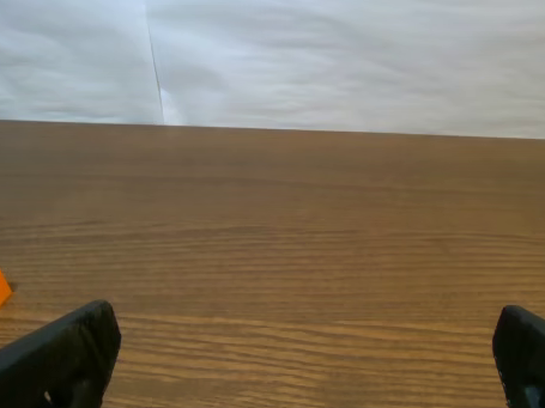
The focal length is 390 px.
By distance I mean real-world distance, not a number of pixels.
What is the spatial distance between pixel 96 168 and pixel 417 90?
472 mm

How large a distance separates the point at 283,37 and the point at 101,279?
403mm

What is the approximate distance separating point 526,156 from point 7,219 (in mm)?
673

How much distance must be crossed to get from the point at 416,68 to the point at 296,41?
0.596 ft

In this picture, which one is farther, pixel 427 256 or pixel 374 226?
pixel 374 226

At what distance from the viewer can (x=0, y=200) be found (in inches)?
18.49

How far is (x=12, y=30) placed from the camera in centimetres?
59.5

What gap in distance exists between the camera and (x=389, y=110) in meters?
0.606

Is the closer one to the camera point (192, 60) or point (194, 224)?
point (194, 224)

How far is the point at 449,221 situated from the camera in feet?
1.372

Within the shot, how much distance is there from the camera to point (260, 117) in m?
0.632

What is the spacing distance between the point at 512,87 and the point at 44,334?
26.32 inches

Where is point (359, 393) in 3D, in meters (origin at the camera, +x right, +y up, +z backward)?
(0.059, -0.127, -0.259)

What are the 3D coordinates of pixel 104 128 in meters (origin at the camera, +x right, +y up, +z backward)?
(-0.263, 0.119, -0.640)

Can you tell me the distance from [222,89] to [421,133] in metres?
0.324

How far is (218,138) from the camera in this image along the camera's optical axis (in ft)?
1.994

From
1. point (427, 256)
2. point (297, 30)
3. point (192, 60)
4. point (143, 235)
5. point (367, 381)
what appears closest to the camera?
point (367, 381)

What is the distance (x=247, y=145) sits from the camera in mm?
587

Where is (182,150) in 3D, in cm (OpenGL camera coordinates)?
(-12.7, 7.7, -57.3)

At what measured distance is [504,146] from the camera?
0.580m

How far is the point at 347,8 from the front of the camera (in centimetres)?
53.2

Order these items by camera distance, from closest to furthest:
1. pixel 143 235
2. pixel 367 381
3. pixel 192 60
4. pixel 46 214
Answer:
pixel 367 381 < pixel 143 235 < pixel 46 214 < pixel 192 60

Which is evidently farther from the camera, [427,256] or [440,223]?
[440,223]
